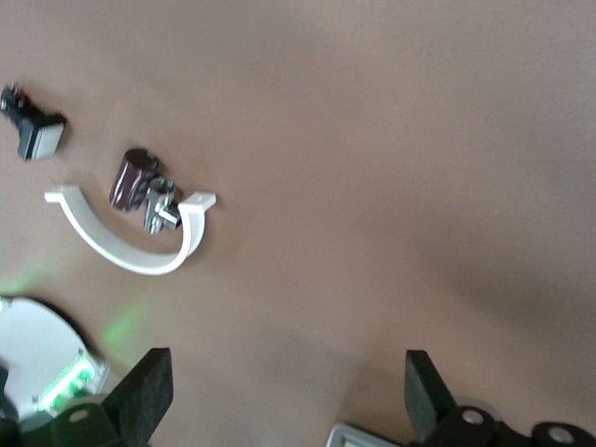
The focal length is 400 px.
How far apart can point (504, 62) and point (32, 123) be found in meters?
0.391

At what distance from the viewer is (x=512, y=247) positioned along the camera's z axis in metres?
0.293

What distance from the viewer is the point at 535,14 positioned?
217 mm

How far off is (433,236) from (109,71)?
0.994ft

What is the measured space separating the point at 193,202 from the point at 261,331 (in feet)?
0.586

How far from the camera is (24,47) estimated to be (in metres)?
0.357

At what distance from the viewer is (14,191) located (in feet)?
1.557

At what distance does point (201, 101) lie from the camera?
0.322 metres

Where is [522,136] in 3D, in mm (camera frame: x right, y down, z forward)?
(147, -57, 251)

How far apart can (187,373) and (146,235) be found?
0.233 meters

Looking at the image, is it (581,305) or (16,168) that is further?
(16,168)

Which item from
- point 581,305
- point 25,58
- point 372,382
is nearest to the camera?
point 581,305

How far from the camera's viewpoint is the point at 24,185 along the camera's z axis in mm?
462

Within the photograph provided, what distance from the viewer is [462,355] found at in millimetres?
367

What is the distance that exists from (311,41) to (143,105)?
0.163 m

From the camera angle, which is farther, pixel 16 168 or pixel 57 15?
pixel 16 168

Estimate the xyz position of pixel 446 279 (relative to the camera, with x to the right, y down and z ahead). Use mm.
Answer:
(125, 47, 329)

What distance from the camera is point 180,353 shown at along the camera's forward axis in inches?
21.12

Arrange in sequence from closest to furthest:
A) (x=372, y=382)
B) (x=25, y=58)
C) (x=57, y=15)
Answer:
(x=57, y=15) → (x=25, y=58) → (x=372, y=382)

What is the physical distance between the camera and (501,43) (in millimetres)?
229

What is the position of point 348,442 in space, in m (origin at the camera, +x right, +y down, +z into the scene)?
(0.060, 0.263, 0.472)

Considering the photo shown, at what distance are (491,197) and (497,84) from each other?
0.263 feet
